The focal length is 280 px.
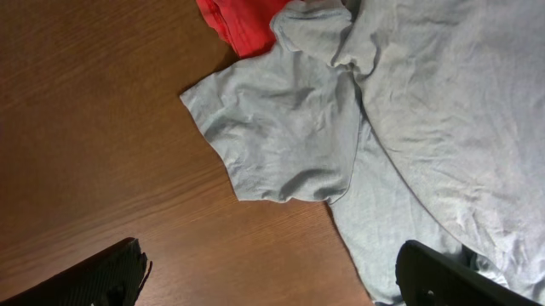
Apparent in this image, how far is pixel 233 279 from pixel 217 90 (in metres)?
0.244

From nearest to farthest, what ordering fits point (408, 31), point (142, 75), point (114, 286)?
point (114, 286), point (408, 31), point (142, 75)

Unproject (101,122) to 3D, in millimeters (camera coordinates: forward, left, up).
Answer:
(302, 185, 32)

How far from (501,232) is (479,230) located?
31 millimetres

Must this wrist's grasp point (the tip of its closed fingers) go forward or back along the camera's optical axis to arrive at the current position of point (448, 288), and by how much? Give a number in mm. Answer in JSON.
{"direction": "back", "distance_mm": 25}

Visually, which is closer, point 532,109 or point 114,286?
point 114,286

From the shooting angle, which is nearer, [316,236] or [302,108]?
[302,108]

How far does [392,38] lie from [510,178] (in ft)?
0.750

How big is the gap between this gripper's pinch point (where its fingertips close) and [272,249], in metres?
0.272

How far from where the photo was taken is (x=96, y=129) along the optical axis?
0.999ft

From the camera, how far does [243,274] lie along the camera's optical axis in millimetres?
362

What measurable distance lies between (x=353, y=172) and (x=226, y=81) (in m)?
0.171

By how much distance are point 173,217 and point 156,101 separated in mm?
139

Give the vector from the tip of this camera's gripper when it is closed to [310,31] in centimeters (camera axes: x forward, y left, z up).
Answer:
(13.4, -3.4, 13.5)

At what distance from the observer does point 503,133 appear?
1.012ft

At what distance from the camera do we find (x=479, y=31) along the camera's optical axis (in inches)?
10.80

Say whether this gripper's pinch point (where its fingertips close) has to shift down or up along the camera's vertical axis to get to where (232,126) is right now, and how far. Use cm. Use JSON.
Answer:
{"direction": "up", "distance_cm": 6.3}

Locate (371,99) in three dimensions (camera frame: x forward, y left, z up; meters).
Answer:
(0.271, -0.100, 0.052)

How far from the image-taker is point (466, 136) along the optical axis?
1.002 ft

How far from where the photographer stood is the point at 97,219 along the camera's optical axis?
334 mm

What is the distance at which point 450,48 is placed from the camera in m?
0.274

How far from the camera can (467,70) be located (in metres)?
0.284

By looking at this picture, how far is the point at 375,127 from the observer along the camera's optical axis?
28.7 cm

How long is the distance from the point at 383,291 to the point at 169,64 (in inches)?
15.25

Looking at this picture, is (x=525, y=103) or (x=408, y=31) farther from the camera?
(x=525, y=103)

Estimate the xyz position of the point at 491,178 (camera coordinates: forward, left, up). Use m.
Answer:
(0.323, -0.262, -0.031)

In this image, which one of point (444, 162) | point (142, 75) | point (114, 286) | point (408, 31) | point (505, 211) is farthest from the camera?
point (505, 211)
